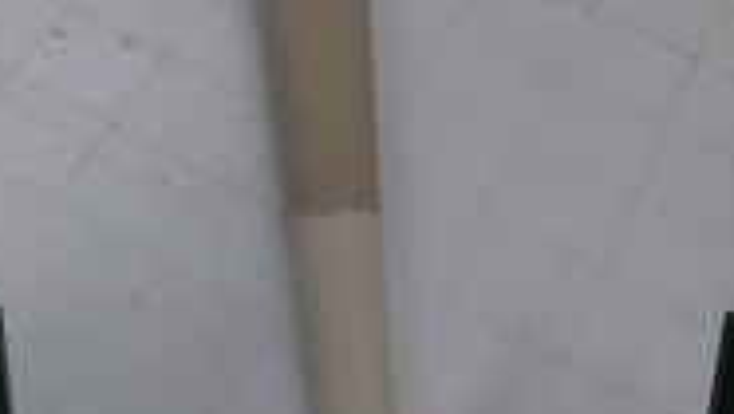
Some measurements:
Q: Let me know the depth of the point at column 45, row 104. Answer in a sentence.
A: Looking through the camera, the point at column 45, row 104 is about 6.5 in away.
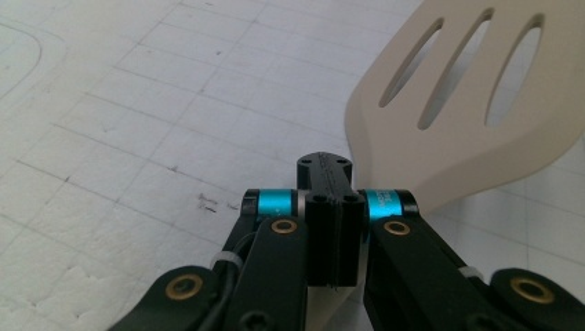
Q: Let me know the depth of the point at column 290, row 224. Answer in a sentence.
A: Looking through the camera, the point at column 290, row 224 is about 2.6 in away.
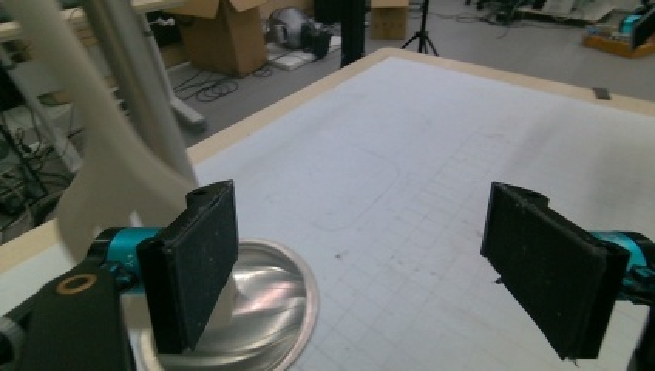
Q: Let me know the depth of the point at column 513, row 266. Answer in a sentence.
A: Looking through the camera, the point at column 513, row 266 is about 3.4 in away.
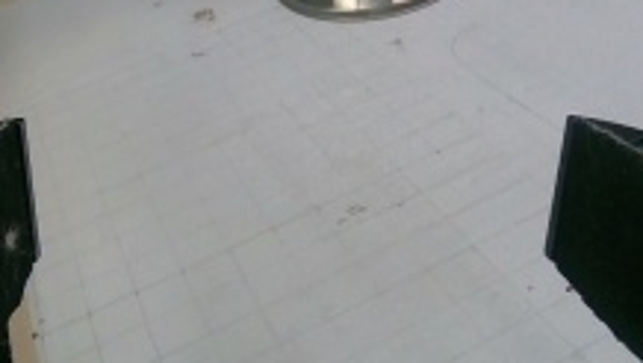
Q: Let me know the depth of the point at column 137, row 296. Answer in a sentence.
A: Looking through the camera, the point at column 137, row 296 is about 11.5 in away.
